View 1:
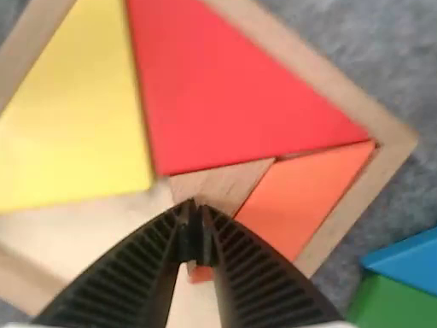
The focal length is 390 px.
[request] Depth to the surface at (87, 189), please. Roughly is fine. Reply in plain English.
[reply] The distance between the lens and the surface at (87, 189) is 12cm.
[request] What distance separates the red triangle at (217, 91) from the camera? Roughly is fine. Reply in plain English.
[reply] From the lens, the red triangle at (217, 91) is about 11cm away.
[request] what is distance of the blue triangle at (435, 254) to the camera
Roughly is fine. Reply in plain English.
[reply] Along the camera's viewing axis, the blue triangle at (435, 254) is 14cm out.
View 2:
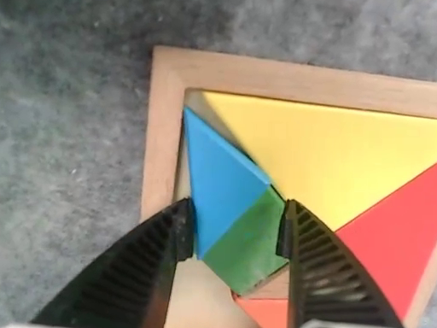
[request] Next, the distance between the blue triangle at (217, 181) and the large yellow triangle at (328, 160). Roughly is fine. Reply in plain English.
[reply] The 3D distance between the blue triangle at (217, 181) and the large yellow triangle at (328, 160) comes to 4cm.
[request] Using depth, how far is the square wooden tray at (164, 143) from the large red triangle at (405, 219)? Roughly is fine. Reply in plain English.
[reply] The estimated distance from the large red triangle at (405, 219) to the square wooden tray at (164, 143) is 10cm.
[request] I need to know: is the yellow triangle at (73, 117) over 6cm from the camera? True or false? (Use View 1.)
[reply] true
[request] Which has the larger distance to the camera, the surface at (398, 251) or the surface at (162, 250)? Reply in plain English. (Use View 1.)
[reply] Between the surface at (398, 251) and the surface at (162, 250), the object deeper in the scene is the surface at (398, 251).
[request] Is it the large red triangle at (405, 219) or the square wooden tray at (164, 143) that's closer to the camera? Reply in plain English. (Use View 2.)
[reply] Depth-wise, of the large red triangle at (405, 219) and the square wooden tray at (164, 143), the nearer is the square wooden tray.
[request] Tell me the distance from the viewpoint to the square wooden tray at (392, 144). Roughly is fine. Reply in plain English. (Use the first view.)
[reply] The scene depth at the square wooden tray at (392, 144) is 12cm.
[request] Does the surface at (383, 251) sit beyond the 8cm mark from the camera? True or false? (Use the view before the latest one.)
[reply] true
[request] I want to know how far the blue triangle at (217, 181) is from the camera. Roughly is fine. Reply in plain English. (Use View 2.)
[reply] The image puts the blue triangle at (217, 181) at a depth of 13cm.
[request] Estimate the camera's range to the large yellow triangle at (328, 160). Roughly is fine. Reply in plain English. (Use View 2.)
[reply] The scene depth at the large yellow triangle at (328, 160) is 14cm.
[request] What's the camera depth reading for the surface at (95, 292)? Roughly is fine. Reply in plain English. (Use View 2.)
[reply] The camera sees the surface at (95, 292) at a depth of 9cm.
